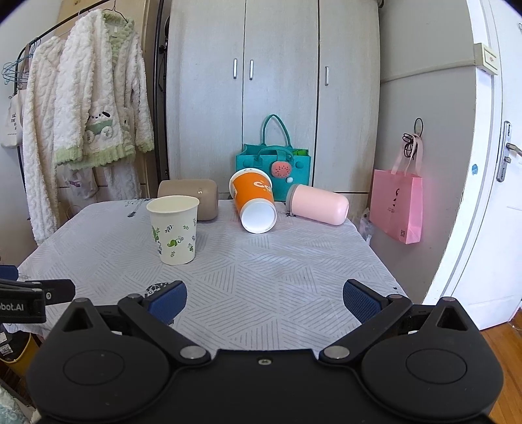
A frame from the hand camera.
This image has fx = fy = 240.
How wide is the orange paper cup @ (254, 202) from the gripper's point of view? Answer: Measured across, the orange paper cup @ (254, 202) comes to 2.6 inches.
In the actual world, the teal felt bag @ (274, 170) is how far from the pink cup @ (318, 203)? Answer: The teal felt bag @ (274, 170) and the pink cup @ (318, 203) sit about 19.4 inches from each other.
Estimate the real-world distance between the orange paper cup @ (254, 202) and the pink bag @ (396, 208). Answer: Measured in 3D, the distance from the orange paper cup @ (254, 202) to the pink bag @ (396, 208) is 29.3 inches.
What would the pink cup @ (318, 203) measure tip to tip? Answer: In real life, the pink cup @ (318, 203) is about 4.6 inches long.
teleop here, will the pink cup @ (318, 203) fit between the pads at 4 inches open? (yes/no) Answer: Yes.
